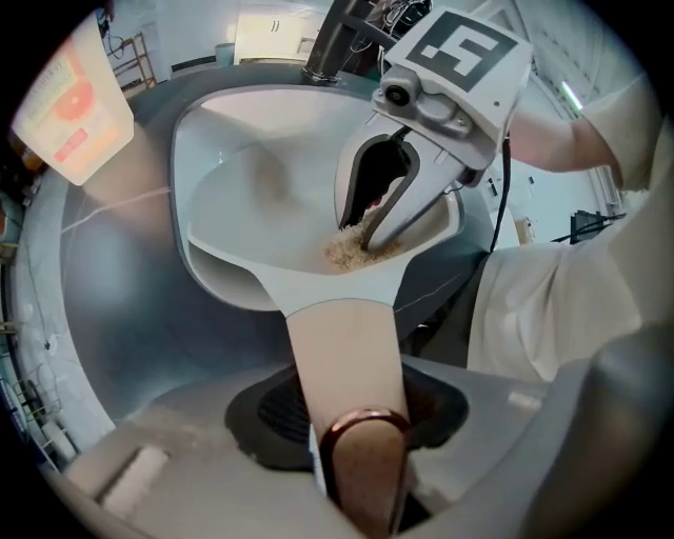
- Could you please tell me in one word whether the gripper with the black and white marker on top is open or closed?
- Open
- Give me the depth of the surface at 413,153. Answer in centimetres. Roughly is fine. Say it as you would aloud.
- nine centimetres
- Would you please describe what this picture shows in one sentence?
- A wide-angle view shows a light-coloured pan with a beige handle on a dark round table, with a white gripper bearing a black and white marker reaching into a small pile of tan, crumbly material inside it.
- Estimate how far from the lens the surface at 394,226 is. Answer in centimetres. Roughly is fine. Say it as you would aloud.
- twelve centimetres
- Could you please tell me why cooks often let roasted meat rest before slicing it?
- To help it keep its juices.
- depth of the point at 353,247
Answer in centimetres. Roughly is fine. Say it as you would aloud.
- fourteen centimetres
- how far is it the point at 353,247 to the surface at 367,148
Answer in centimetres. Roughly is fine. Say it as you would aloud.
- eight centimetres
